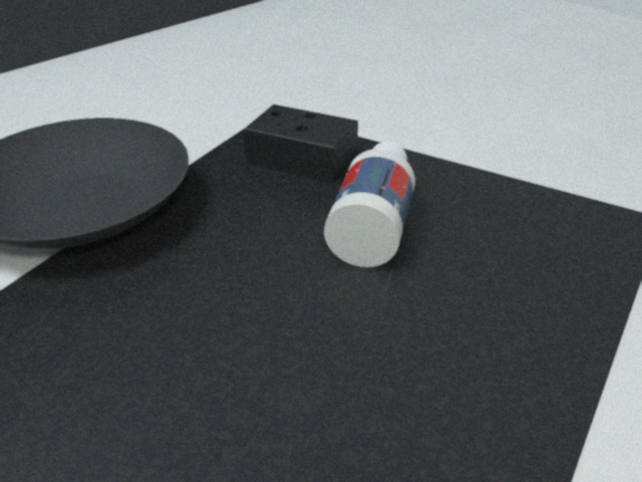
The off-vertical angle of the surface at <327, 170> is 0°.
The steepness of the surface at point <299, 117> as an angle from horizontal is 1°.
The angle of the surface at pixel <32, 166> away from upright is 55°.
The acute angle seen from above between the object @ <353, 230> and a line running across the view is 76°.
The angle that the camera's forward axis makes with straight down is 54°.
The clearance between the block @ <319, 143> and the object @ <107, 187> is 0.055 m.
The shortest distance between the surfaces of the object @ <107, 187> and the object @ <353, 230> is 0.118 m.
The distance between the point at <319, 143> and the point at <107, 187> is 0.182 m.
